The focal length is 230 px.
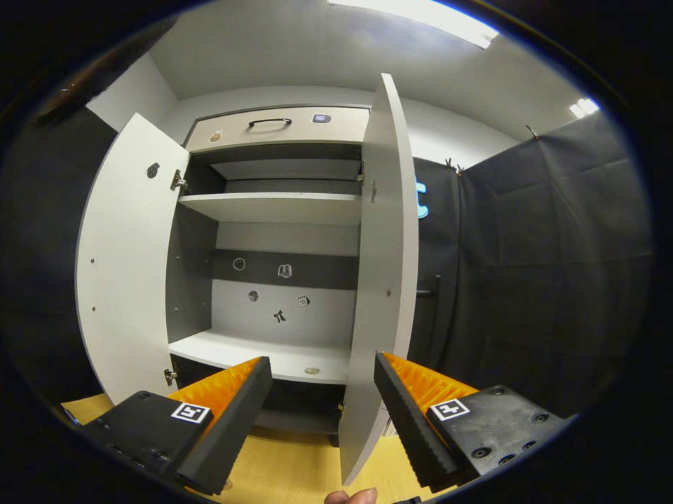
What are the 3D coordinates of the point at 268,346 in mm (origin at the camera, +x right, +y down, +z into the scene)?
(-200, 326, 601)

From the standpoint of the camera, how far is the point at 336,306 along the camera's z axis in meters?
0.726

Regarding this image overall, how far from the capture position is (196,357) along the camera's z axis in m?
0.414

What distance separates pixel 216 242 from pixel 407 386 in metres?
0.803

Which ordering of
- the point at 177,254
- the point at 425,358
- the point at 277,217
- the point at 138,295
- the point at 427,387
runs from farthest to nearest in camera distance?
the point at 425,358, the point at 277,217, the point at 177,254, the point at 138,295, the point at 427,387

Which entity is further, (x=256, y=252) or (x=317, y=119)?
(x=256, y=252)

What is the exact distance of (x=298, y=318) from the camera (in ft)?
2.345

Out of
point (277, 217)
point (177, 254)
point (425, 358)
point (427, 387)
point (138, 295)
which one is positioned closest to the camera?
point (427, 387)

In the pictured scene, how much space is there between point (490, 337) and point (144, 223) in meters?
1.298

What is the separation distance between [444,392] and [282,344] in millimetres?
655

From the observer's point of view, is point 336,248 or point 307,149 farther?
point 336,248

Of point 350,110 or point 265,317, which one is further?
point 265,317

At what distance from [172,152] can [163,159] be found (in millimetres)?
47

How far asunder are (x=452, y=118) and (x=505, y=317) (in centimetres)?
215.5

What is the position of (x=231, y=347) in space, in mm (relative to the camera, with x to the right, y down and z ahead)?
(-294, 310, 536)

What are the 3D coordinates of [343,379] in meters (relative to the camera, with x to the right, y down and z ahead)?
(0.022, 0.322, 0.429)

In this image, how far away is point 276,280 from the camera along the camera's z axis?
0.729 m

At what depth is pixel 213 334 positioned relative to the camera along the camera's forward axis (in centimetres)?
61.9

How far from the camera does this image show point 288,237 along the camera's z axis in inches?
29.38

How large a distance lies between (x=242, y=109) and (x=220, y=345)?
80.8cm

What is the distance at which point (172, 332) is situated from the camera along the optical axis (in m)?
0.448

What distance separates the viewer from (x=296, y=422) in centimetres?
42.9

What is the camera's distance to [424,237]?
1.106 m
